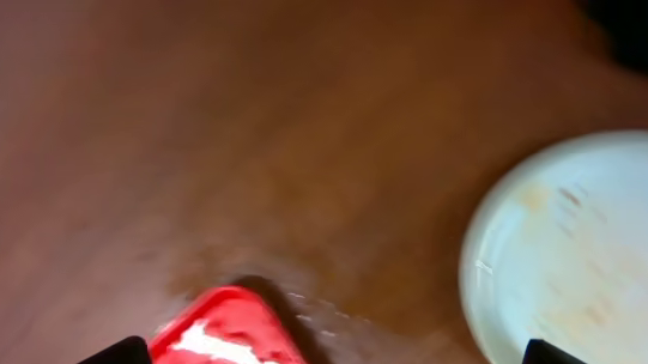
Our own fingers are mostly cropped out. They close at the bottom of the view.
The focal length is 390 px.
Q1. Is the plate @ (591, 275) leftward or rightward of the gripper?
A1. Right, judging by the image.

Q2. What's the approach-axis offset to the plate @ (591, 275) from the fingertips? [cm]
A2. 14.8cm.

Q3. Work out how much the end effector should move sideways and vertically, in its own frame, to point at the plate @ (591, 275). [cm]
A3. It's 17.1cm right and 7.4cm down.

